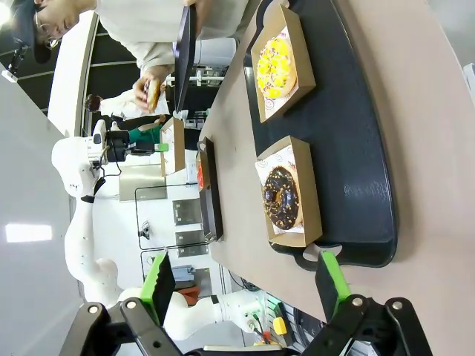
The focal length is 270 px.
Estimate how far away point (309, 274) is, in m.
0.39
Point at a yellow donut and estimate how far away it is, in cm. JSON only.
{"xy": [276, 67], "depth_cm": 35.1}
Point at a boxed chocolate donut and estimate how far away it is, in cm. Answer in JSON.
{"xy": [284, 166], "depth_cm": 36.0}
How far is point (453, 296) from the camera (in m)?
0.16
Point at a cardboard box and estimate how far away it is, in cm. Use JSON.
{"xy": [280, 18], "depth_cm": 33.3}
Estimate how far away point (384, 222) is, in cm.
23.6
